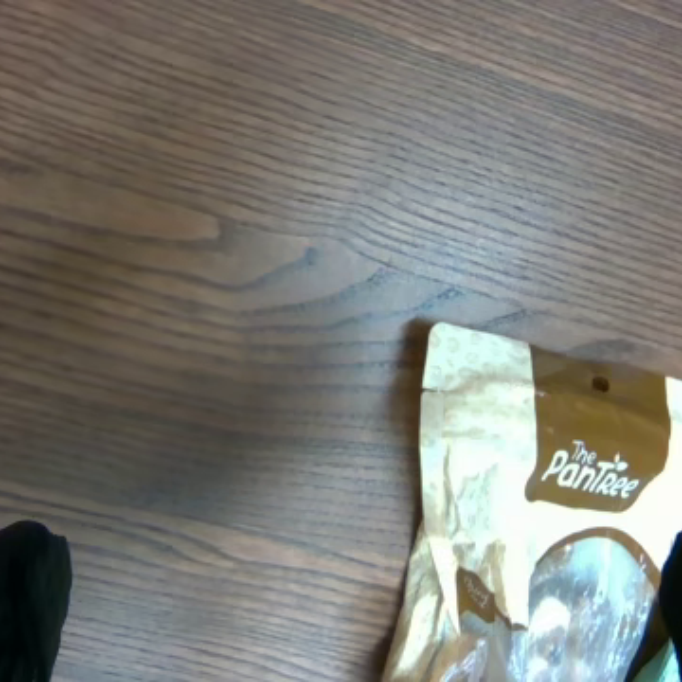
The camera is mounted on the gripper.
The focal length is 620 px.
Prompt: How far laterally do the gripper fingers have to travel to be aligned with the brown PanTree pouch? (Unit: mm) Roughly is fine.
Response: 84 millimeters right.

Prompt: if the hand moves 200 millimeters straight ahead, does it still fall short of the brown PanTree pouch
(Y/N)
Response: N.

